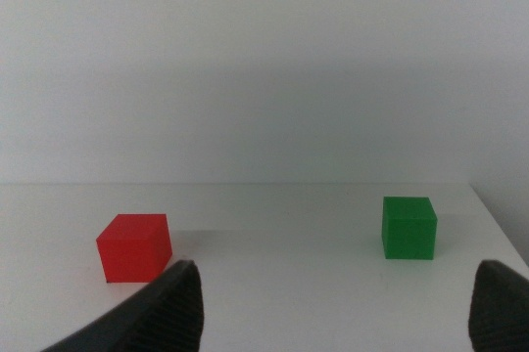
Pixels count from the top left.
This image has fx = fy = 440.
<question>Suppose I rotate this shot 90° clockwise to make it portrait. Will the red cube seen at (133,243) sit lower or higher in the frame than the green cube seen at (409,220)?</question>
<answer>Higher</answer>
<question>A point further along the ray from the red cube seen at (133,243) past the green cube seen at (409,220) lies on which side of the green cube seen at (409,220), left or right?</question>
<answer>Right</answer>
